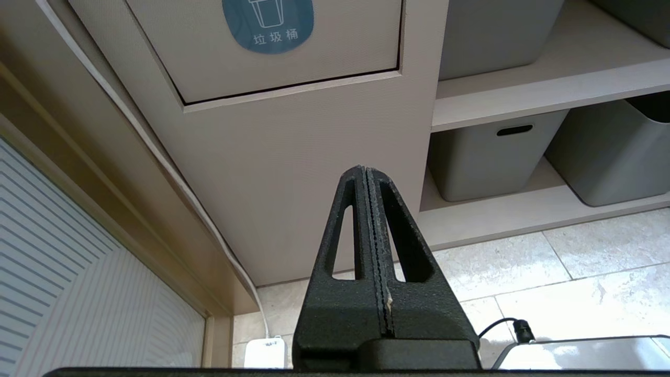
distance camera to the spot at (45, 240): 39 cm.
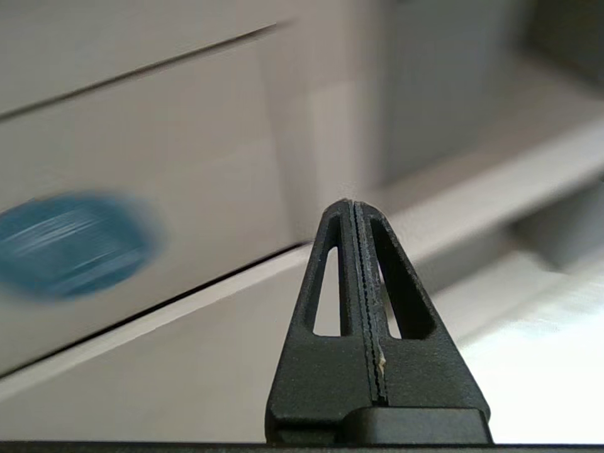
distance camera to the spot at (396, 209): 55 cm.
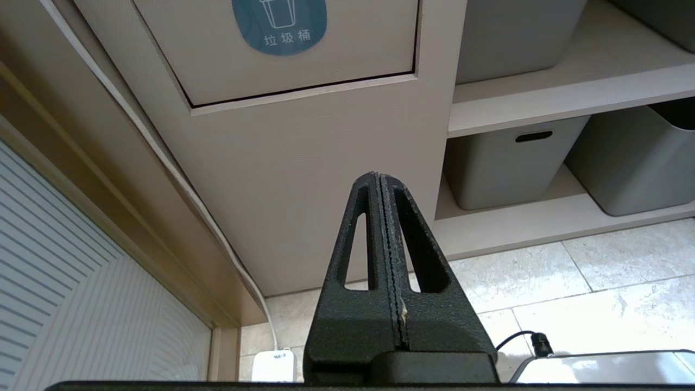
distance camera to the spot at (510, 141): 74 cm.
